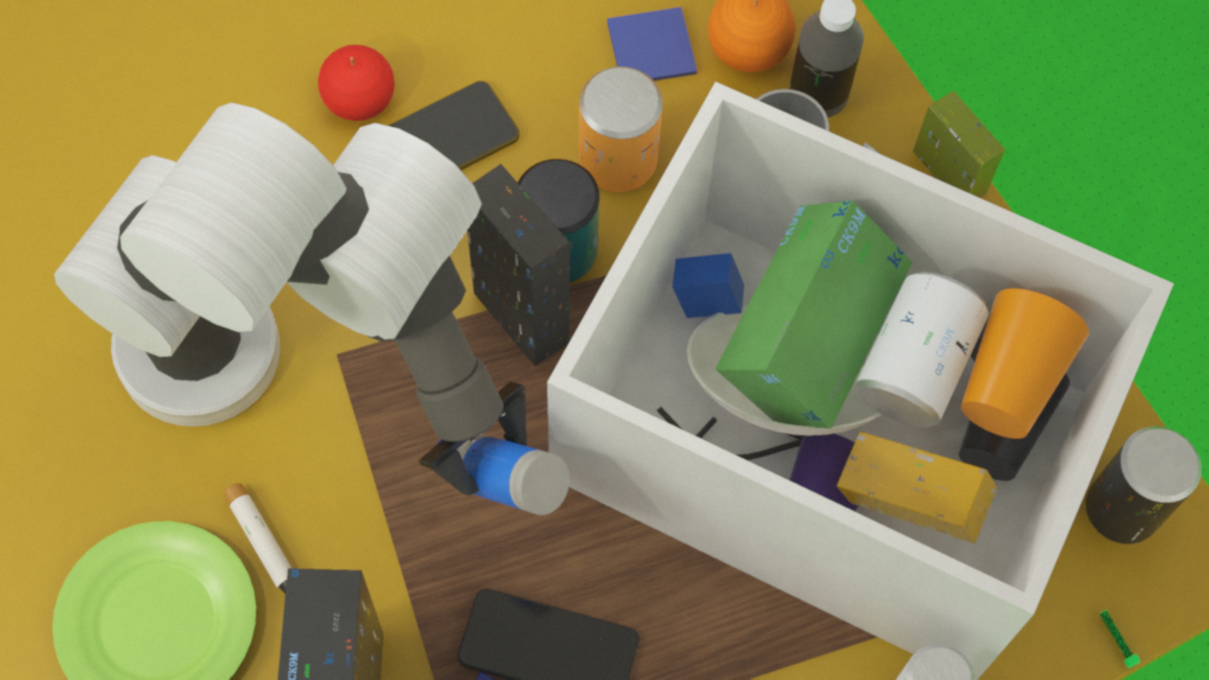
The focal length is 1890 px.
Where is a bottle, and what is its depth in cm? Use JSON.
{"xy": [515, 474], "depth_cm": 146.1}
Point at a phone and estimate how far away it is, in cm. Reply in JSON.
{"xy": [543, 641], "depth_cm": 158.1}
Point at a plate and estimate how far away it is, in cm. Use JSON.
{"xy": [155, 607], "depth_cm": 159.3}
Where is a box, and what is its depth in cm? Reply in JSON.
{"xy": [958, 146], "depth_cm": 170.0}
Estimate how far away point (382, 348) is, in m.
1.69
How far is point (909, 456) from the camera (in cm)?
152.9
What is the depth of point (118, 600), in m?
1.59
